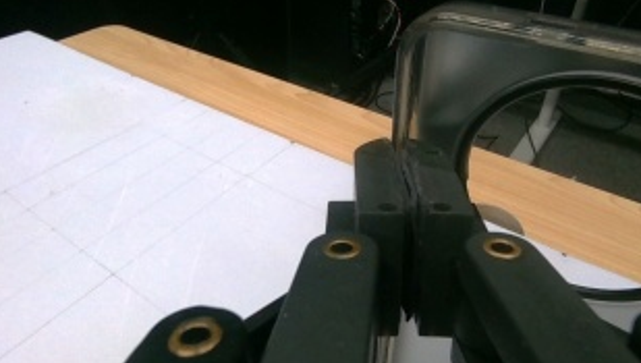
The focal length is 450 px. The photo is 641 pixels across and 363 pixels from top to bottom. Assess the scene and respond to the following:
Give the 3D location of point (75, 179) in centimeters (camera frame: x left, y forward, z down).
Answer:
(16.5, 32.0, -0.2)

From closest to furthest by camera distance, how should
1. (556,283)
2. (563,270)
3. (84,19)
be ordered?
(556,283), (563,270), (84,19)

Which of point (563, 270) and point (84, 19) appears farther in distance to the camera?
point (84, 19)

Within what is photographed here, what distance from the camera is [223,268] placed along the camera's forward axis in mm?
253

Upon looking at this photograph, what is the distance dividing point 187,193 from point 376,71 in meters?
1.560

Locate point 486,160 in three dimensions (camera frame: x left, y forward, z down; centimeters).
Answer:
(-13.0, 34.1, -1.6)

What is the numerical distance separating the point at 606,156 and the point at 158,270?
1.556m

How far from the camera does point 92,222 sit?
11.30 inches

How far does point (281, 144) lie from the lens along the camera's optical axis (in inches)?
13.53

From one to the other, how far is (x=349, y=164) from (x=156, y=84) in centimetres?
25.3

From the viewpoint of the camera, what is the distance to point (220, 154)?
1.101ft

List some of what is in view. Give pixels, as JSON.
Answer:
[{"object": "upright end plate", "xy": [586, 48]}]

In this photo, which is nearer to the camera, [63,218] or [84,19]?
[63,218]

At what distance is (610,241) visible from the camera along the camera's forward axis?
27.2 cm

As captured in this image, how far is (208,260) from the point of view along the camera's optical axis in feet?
0.847

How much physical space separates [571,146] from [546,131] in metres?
0.096

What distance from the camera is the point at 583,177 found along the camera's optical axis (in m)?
1.335

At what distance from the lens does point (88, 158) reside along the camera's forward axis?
0.338 metres
